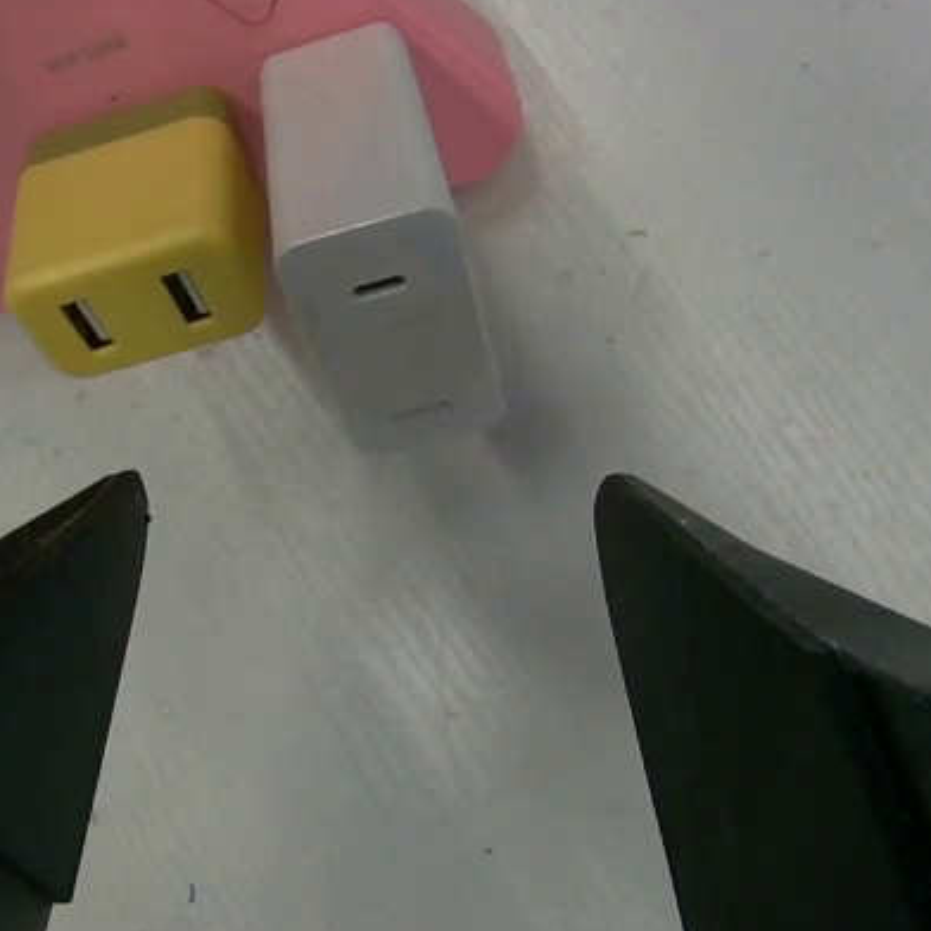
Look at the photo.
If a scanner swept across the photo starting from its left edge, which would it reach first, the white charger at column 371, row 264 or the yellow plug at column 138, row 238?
the yellow plug
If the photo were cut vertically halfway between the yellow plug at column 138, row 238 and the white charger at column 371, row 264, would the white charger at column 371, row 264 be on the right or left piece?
right
